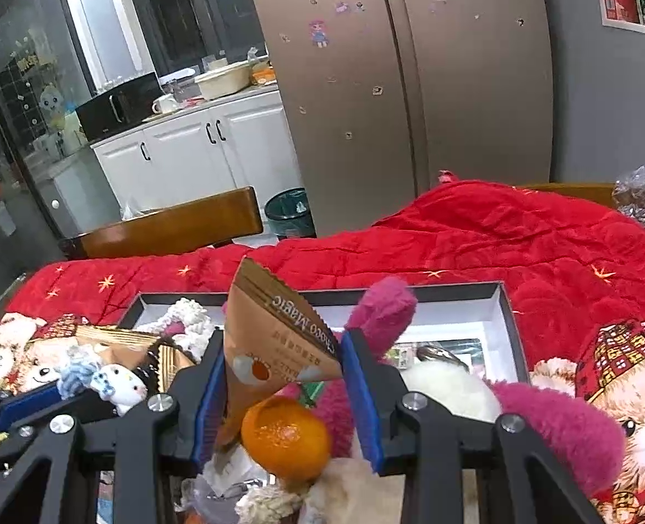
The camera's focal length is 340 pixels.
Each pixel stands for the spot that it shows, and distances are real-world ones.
What is the Euclidean distance between the point at (134, 110) and the point at (186, 410)? No need to be exact. 1.9 m
Say whether the point at (134, 110) sits closer to the lens than the point at (273, 22) does. no
Depth of the point at (110, 108) from the viewer? No need to be exact. 1.5 m
How far is the point at (26, 254) from me, looking through this camera? No need to be exact. 1.3 m
If I'm looking through this camera, how far away is the point at (304, 515)? No need to be exact. 0.1 m
Camera distance of the point at (20, 230)? No need to be exact. 1.3 m
